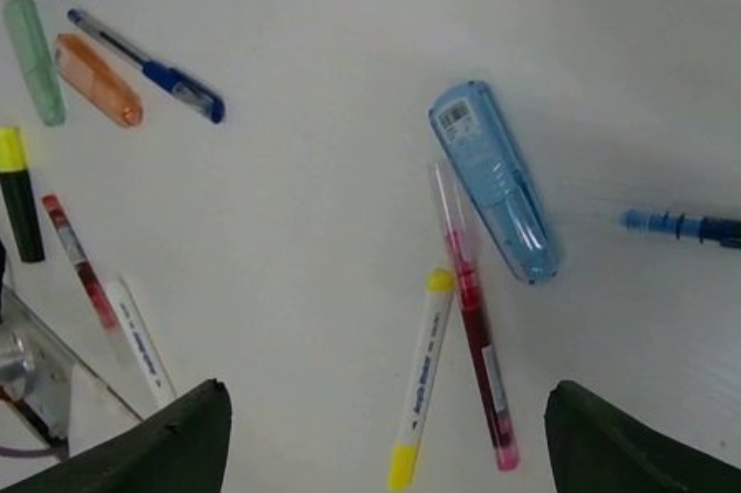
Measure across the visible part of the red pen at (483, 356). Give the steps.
Actual span: about 14.1 cm
Edge pixels: (440, 162), (509, 470)
Span in the image = sqrt((509 - 440)^2 + (470 - 162)^2) = 316 px
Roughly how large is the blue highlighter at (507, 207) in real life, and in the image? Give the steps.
Actual span: about 8.6 cm
Edge pixels: (451, 87), (543, 282)
Span in the image = sqrt((543 - 451)^2 + (282 - 87)^2) = 216 px
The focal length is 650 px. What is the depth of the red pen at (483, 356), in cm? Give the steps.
Depth = focal length * actual span / span in the image = 650 * 14.1 / 316 = 29.0 cm
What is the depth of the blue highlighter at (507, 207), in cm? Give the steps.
Depth = focal length * actual span / span in the image = 650 * 8.6 / 216 = 25.9 cm
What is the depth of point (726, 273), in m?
0.23
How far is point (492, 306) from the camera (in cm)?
28.4
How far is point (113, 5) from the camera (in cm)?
38.6
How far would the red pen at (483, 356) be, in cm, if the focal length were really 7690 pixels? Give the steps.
Depth = focal length * actual span / span in the image = 7690 * 14.1 / 316 = 343.1 cm
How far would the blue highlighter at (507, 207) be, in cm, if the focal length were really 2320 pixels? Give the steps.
Depth = focal length * actual span / span in the image = 2320 * 8.6 / 216 = 92.4 cm
